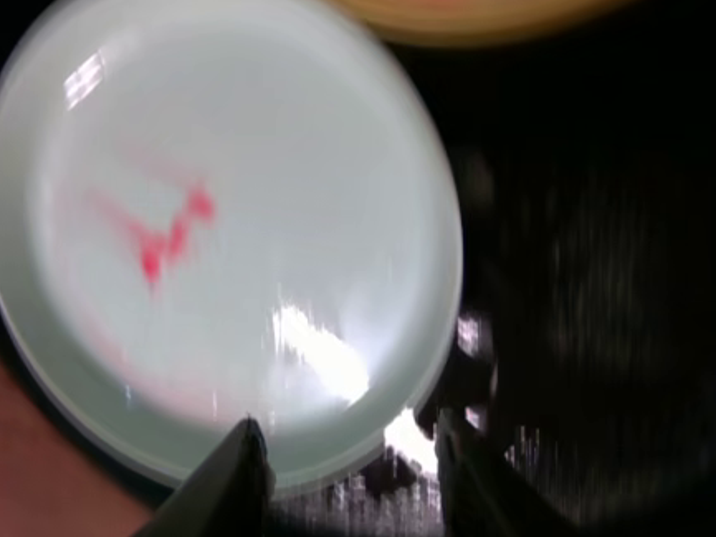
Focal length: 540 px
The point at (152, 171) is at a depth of 20 centimeters.
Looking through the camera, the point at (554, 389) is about 18 centimeters away.
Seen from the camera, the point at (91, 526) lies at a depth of 26 centimeters.
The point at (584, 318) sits 18 centimeters from the camera.
